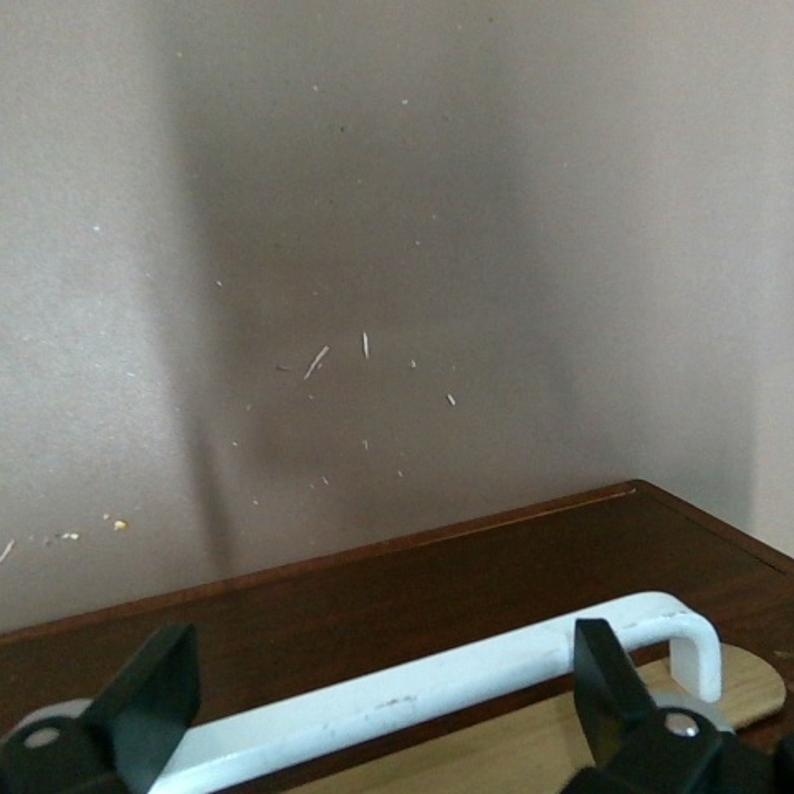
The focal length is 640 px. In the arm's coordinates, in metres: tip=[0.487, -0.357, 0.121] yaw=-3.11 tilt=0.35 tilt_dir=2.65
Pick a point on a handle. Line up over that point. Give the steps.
Handle: at (437, 687)
Where the gripper would land: (386, 646)
Gap right in the image: about 0.008 m
Gap up in the image: about -0.002 m
Image right, in the arm's axes = (cos(yaw), sin(yaw)) = (cos(-3.11), sin(-3.11)) = (-1.000, -0.032)
Image up, in the arm's axes = (-sin(yaw), cos(yaw)) = (0.032, -1.000)
Move = gap right * image right + gap up * image up = 0.008 * (-1.000, -0.032) + (-0.002) * (0.032, -1.000) = (-0.008, 0.002) m
Goal = tip + move = (0.487, -0.357) + (-0.008, 0.002) = (0.479, -0.355) m
Distance to move = sqrt((-0.008)^2 + 0.002^2) = 0.008 m
Lined up before the move (within 0.02 m)? 0.008 < 0.02, so yes
